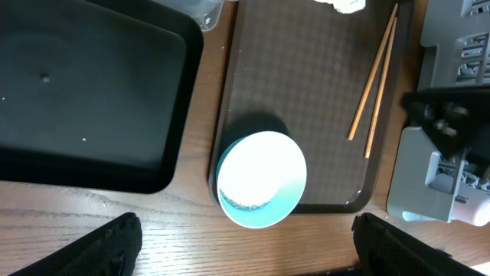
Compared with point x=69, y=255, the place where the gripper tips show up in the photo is higher.
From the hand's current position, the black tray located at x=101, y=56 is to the left.
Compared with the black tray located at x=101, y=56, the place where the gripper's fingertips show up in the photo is lower.
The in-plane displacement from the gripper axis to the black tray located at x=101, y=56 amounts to 14.9 centimeters to the left and 3.6 centimeters up.
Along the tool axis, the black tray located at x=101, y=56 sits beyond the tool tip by 19.3 centimeters.
